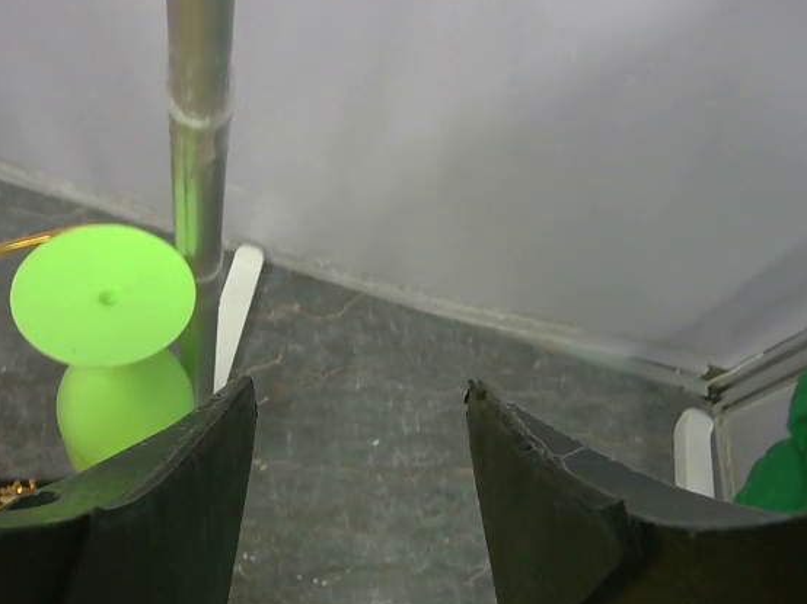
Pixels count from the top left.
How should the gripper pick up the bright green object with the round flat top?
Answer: Grip it gently around its rounded lower part, taking care not to bump the pole right beside it.
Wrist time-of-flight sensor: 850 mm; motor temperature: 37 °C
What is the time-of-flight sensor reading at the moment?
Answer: The time-of-flight sensor reads 850 mm.
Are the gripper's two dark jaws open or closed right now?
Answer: Open, with a gap between them
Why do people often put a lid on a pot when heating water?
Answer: A lid traps heat and steam, so the water boils sooner and less energy is wasted.
State whether the metal pole @ x=200, y=127 appears left or right of the gripper.
Answer: left
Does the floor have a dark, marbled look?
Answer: Yes, the floor is dark grey with lighter vein-like marks.
